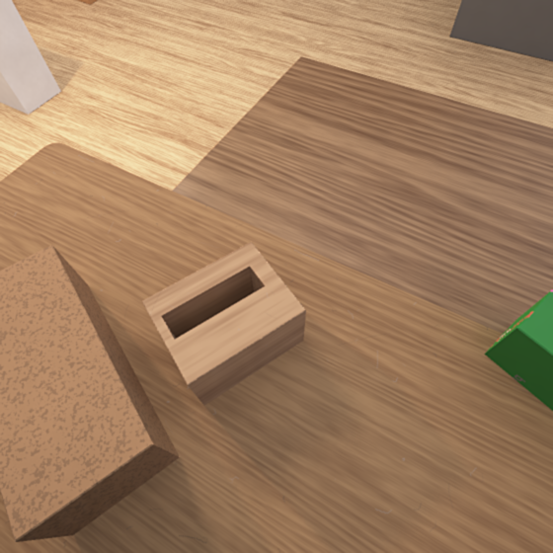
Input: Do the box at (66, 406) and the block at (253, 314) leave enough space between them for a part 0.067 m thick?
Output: no
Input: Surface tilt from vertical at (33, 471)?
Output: 90°
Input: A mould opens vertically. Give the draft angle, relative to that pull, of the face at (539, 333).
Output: 90°
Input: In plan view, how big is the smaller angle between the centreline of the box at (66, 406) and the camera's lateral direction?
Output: 54°
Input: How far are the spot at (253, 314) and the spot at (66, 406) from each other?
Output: 0.128 m
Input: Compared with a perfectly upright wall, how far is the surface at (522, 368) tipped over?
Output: 0°
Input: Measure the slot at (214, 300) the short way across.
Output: 0.022 m
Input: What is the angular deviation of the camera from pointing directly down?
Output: 32°
